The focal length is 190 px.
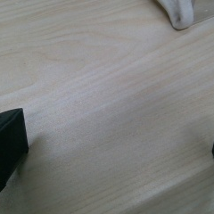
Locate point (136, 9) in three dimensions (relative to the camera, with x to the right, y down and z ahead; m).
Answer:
(0.022, -0.073, 0.145)

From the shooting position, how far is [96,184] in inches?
3.73

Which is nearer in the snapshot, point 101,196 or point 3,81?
point 101,196

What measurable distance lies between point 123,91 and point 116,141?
0.031 metres

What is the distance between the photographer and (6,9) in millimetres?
143

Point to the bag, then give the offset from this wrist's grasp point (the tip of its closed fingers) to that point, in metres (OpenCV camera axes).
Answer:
(180, 13), offset (0.044, -0.073, 0.022)

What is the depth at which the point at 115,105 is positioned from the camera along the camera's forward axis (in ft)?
0.368

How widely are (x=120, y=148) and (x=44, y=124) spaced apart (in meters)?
0.044

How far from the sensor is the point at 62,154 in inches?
3.95

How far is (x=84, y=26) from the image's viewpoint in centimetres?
13.7

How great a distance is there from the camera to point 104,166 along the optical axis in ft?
0.322

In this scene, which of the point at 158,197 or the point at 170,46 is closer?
the point at 158,197

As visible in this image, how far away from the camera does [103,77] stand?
0.392 feet

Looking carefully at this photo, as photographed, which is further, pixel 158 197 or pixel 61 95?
pixel 61 95

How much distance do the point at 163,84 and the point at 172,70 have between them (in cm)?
1.2

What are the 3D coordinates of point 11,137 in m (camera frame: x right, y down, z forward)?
(-0.037, 0.012, 0.074)

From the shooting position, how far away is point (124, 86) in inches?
4.61
